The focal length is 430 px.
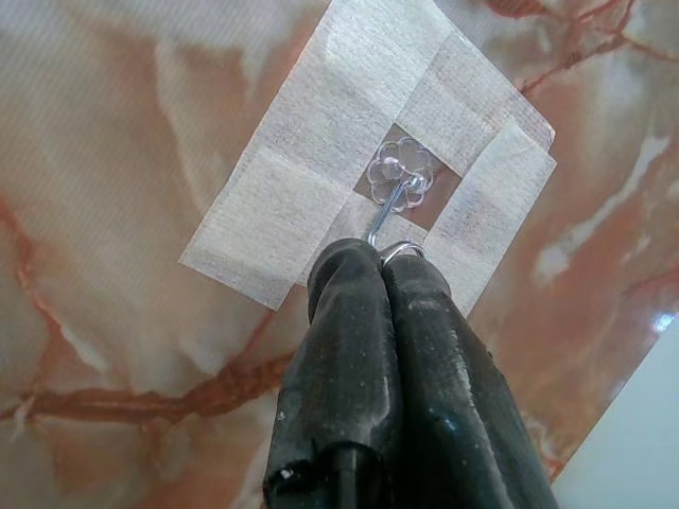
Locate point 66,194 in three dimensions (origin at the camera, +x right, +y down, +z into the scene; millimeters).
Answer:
(-66, -12, 107)

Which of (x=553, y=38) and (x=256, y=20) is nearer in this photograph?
(x=256, y=20)

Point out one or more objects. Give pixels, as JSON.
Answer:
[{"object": "small silver key ring", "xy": [400, 247]}]

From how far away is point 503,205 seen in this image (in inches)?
6.02

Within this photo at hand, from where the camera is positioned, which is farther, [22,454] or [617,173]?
[617,173]

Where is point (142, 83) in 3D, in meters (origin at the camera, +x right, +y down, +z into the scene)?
(-0.046, -0.039, 0.104)

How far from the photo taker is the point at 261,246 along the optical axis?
12.8cm

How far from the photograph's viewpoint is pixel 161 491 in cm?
14.7

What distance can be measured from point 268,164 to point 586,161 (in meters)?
0.122

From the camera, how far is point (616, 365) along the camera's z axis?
218mm

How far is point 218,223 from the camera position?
0.397ft

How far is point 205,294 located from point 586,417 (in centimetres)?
21.7

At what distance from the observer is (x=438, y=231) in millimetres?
147

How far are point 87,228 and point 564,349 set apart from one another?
202mm

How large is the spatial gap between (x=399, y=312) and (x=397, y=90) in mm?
80

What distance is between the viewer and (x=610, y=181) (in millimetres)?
169

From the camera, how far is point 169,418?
13.8cm

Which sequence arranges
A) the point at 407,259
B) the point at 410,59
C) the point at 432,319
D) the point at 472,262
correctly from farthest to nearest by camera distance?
the point at 472,262 > the point at 410,59 > the point at 407,259 > the point at 432,319
